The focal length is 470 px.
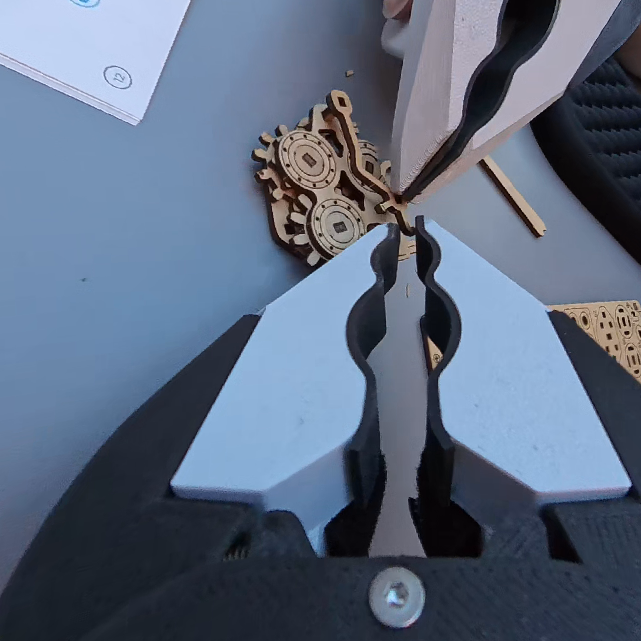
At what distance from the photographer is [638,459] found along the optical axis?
6.3 centimetres

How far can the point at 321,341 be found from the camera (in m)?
0.09

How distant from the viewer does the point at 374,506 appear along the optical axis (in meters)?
0.15

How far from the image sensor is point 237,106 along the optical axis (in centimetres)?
14.7

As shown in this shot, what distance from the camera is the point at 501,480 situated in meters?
0.07

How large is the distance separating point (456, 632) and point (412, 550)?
110 mm

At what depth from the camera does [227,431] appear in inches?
3.11

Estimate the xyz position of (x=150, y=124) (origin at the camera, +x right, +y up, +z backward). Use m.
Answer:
(-0.044, 0.054, -0.133)

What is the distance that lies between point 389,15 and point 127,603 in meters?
0.17

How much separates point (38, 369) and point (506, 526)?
0.10 meters

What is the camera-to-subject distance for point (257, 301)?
14.0 cm

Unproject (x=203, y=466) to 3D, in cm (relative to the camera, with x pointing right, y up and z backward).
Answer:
(-1.5, -2.0, -7.5)

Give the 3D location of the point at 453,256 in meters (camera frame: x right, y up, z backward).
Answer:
(0.033, 0.016, -0.108)

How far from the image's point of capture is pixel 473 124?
0.13 m

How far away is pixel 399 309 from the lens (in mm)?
166
